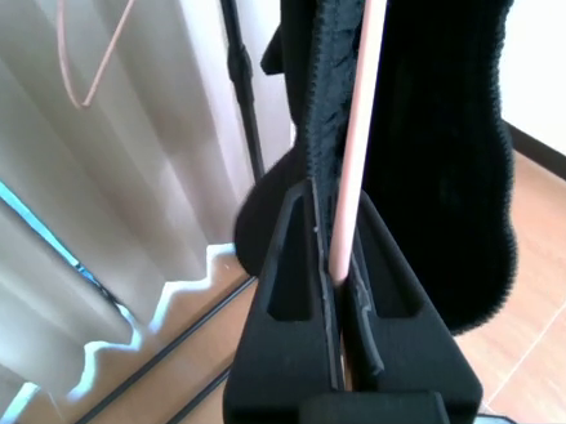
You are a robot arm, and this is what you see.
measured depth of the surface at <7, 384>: 105.3 centimetres
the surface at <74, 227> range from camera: 85.1 centimetres
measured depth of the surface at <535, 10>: 120.7 centimetres
